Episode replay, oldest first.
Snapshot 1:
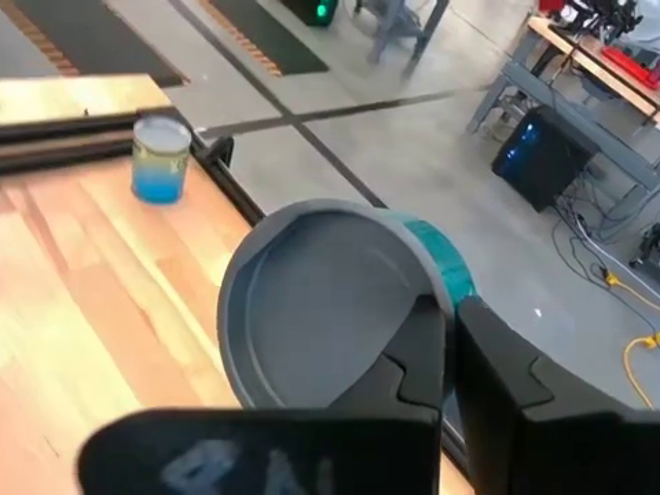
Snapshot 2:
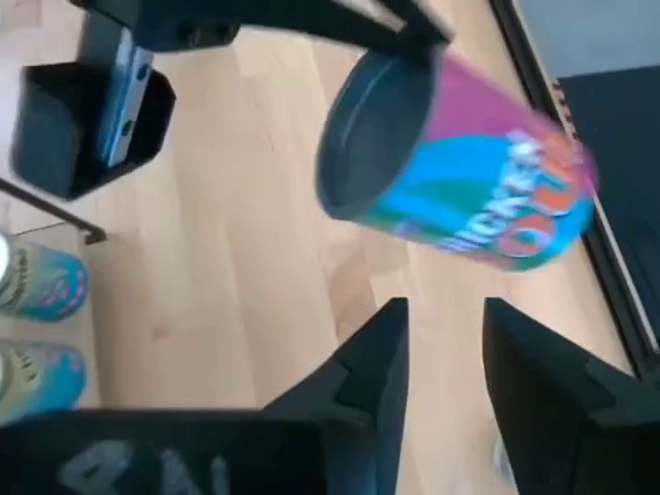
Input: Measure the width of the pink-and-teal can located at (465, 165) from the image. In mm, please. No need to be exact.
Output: 58 mm
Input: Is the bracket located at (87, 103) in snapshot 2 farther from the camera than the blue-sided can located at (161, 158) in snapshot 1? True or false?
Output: false
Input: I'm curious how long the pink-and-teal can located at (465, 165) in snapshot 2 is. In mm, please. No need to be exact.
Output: 106 mm
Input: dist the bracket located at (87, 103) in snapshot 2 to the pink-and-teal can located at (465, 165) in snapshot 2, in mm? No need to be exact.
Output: 117 mm
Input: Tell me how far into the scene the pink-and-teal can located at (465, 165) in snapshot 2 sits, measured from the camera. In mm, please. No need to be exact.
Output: 132 mm
